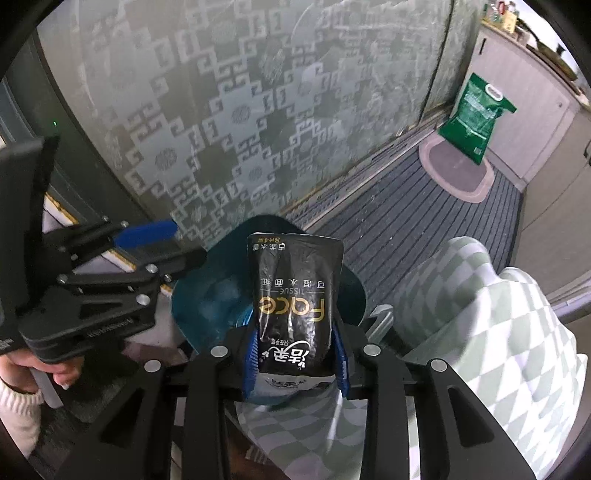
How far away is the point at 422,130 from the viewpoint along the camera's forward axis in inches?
29.75

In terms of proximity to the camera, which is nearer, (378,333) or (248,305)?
(378,333)

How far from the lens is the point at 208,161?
0.27m

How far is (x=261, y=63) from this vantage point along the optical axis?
0.20 metres

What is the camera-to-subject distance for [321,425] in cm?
13.2

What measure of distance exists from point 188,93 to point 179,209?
0.16 m

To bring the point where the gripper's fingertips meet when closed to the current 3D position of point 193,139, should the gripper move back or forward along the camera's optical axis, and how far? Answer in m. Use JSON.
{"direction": "forward", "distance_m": 0.099}

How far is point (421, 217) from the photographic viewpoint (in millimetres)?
665

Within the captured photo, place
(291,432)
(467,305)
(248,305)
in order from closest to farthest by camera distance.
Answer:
1. (467,305)
2. (291,432)
3. (248,305)

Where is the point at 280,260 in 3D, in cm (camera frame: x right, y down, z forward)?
(-0.7, 0.5, 10.7)

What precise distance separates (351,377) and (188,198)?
30.2 cm

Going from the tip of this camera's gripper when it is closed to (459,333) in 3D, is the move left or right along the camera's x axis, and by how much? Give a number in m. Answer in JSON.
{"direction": "right", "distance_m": 0.100}

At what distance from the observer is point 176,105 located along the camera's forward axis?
0.18m

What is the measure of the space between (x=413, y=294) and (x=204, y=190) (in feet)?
1.03

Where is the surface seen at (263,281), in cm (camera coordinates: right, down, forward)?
(-1.5, 1.5, 10.4)

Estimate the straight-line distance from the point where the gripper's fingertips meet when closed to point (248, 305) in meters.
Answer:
0.43

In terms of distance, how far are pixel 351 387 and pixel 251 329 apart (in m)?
0.05

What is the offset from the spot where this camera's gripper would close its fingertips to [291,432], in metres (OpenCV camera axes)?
(-0.003, 0.115, 0.012)

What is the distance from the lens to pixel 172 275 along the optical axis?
12.9 cm

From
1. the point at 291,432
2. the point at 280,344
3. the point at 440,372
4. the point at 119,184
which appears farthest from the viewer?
the point at 119,184

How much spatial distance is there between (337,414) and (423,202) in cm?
75.9

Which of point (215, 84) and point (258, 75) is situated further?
point (258, 75)

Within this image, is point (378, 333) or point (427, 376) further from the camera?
point (378, 333)

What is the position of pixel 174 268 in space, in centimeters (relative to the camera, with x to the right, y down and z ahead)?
(-7.8, 1.3, 13.2)

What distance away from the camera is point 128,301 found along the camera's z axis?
8.9 cm

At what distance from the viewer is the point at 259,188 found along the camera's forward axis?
0.39 meters
